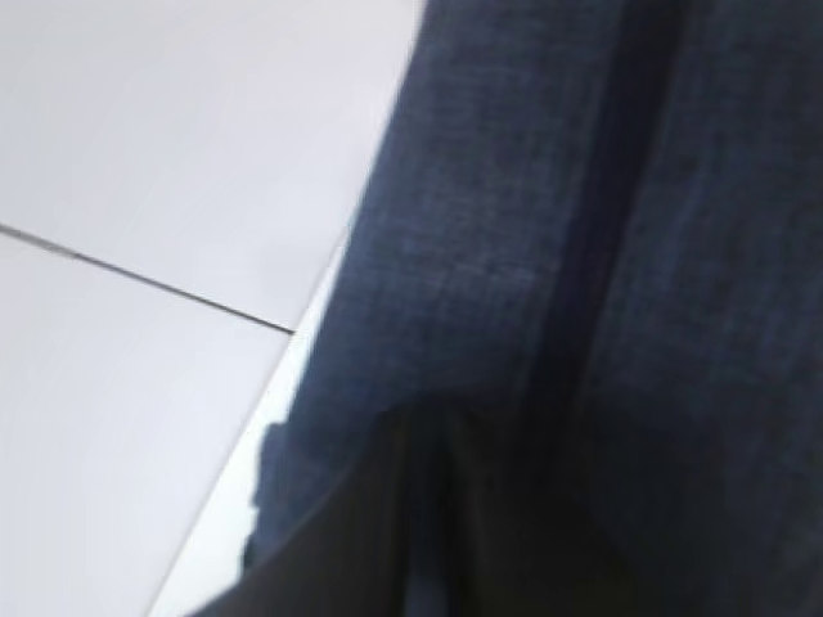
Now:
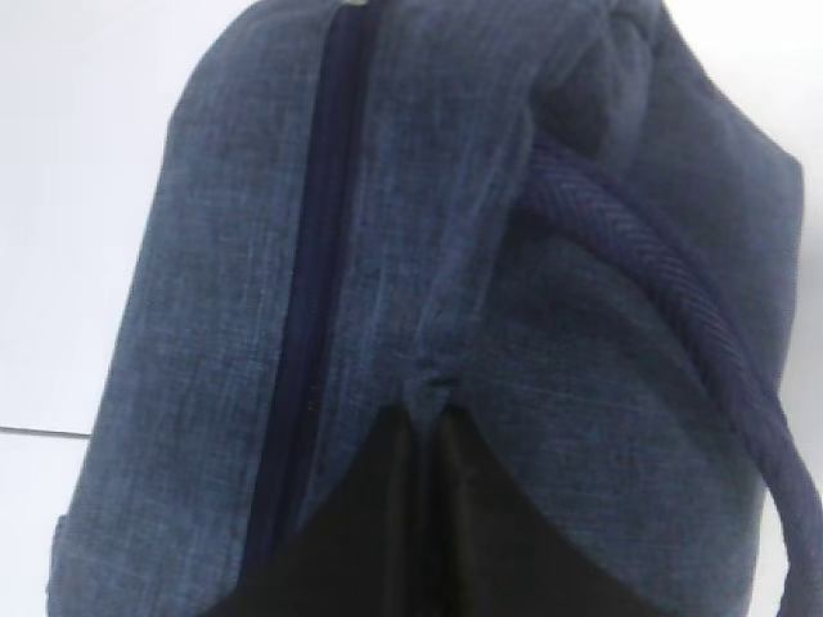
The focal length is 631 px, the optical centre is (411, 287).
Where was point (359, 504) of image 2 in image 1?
on the gripper
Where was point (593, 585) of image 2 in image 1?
on the gripper
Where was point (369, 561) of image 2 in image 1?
on the gripper
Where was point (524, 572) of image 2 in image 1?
on the gripper
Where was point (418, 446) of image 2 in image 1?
on the gripper
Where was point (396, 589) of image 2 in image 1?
on the gripper
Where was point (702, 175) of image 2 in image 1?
out of view
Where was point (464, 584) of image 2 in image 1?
on the gripper
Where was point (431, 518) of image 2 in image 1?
on the gripper
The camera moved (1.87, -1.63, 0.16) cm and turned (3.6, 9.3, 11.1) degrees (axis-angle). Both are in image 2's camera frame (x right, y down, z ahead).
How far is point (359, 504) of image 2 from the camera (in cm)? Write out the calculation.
Same point in image 1: it moves with the camera, so can't triangulate
Depth by eye ≈ 8.3 cm
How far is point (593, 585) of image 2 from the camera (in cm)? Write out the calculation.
Same point in image 1: it moves with the camera, so can't triangulate
Depth by eye ≈ 6.6 cm
